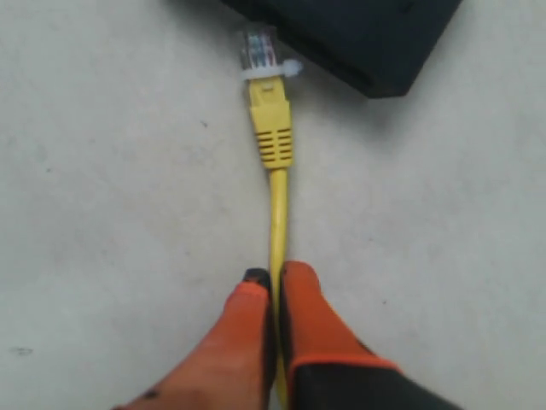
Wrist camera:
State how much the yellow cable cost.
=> Can't tell from the photo.
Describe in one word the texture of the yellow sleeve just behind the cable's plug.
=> Ridged
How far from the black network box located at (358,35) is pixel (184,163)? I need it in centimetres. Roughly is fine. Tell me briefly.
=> ~6 centimeters
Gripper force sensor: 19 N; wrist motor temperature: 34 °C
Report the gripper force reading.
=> 19 N
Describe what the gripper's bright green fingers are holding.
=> The gripper's fingers are orange-red, not green, and they are holding a yellow cable.
